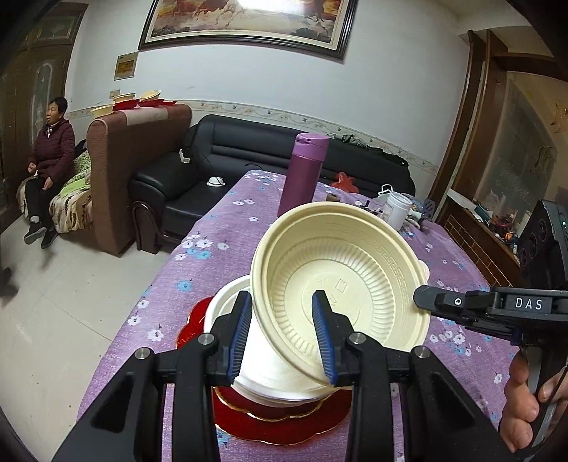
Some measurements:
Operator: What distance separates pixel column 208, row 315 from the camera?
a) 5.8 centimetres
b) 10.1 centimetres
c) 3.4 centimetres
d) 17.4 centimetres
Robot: d
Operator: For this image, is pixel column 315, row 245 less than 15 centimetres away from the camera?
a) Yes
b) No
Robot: b
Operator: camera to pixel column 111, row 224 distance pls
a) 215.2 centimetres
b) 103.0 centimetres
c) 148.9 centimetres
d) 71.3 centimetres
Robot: b
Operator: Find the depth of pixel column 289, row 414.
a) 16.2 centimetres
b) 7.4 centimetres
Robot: a
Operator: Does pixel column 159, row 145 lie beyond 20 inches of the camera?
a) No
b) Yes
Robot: b
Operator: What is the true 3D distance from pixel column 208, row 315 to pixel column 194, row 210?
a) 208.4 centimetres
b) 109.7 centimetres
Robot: b
